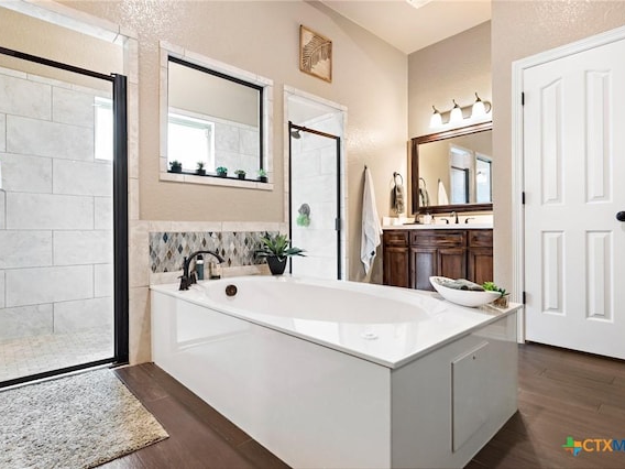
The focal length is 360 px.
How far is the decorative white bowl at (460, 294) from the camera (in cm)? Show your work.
Edges: (429, 279), (493, 301)
Physical size ≈ 30.1 cm
Size in the image = √((493 - 429)² + (301 - 279)²) = 68 px
Distance from the camera = focal length × physical size / size in the image = 360 × 30.1 / 68 = 159.4 cm
